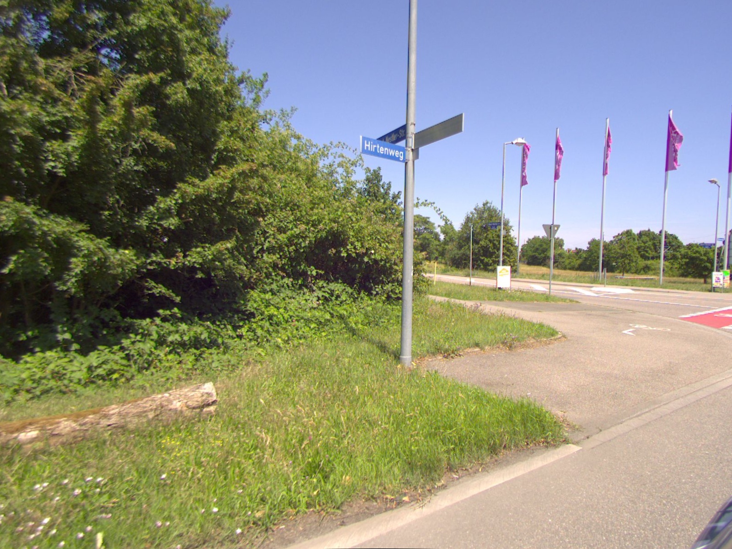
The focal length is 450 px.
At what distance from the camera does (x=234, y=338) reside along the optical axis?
807cm

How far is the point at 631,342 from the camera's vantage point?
8267mm

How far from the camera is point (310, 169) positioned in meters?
12.5

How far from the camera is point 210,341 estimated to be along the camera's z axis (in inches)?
299

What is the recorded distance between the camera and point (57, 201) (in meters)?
7.25

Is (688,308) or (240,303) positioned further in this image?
(688,308)

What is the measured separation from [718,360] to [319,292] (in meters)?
8.06

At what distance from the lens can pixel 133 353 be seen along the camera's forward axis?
6.90 m

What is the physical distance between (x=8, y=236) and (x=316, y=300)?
6.13 metres

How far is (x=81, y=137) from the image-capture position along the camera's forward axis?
19.8ft

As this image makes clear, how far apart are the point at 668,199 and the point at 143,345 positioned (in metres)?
35.5

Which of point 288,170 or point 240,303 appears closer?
point 240,303

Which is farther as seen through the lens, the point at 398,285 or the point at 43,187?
the point at 398,285

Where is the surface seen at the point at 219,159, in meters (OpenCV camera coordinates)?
(-2.76, -2.07, 8.63)

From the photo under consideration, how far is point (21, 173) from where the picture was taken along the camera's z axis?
252 inches

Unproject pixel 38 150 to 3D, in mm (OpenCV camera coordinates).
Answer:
(-4224, -1546, 6010)

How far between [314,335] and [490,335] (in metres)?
3.13

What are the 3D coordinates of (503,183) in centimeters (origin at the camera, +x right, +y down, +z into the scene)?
(601, -382, 1959)

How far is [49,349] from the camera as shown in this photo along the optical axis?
6168mm

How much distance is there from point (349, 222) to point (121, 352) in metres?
6.47

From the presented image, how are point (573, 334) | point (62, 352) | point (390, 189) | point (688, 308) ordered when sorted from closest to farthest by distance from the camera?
1. point (62, 352)
2. point (573, 334)
3. point (688, 308)
4. point (390, 189)

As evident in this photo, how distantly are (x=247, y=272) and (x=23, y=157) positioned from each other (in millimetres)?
4171

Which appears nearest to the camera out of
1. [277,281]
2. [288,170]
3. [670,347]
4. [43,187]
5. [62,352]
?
[62,352]
